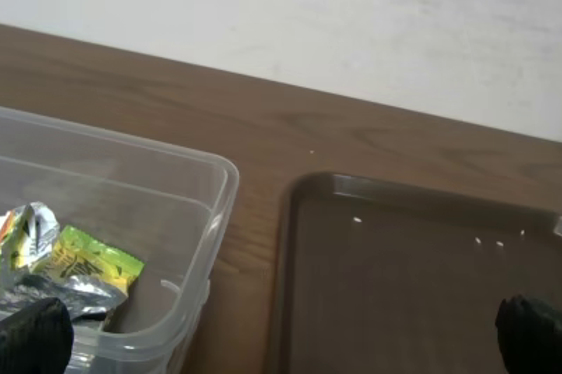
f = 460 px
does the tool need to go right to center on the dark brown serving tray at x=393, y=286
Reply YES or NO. YES
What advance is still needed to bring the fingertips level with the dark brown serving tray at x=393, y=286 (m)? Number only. 0.185
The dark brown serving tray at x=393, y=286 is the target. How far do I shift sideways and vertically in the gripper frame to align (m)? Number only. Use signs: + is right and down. [0.078, 0.156]
